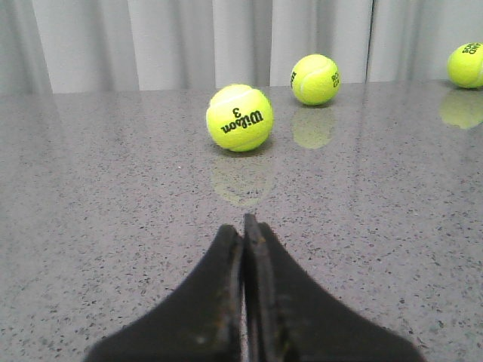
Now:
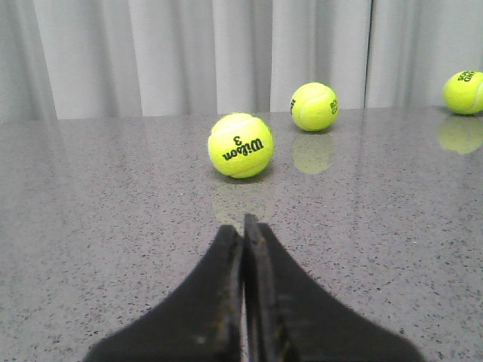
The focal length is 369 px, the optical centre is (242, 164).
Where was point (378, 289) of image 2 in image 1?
[378, 260]
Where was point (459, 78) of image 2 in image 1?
[463, 51]
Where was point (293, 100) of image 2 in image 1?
[294, 73]
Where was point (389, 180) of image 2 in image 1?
[391, 153]
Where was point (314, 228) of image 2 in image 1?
[314, 200]
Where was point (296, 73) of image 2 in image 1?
[297, 45]
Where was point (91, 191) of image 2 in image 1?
[88, 164]
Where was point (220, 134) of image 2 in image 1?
[219, 106]
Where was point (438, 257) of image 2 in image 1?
[439, 228]
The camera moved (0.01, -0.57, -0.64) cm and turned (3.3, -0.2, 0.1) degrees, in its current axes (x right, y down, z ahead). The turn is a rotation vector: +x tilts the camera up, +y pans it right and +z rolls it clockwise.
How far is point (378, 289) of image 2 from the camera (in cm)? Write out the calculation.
In image 1: (378, 260)
Lens distortion: small
With the camera's turn undone = (378, 260) rotated by (-3.3, 0.2, -0.1) degrees = (382, 283)
Parallax in y = 283 - 289 = -6 px, too small to triangulate
Depth ≈ 23.1 cm
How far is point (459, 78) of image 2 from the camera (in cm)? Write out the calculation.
In image 1: (463, 51)
Lens distortion: small
With the camera's turn undone = (463, 51) rotated by (-3.3, 0.2, -0.1) degrees = (461, 73)
Parallax in y = 73 - 78 = -5 px, too small to triangulate
Depth ≈ 56.1 cm
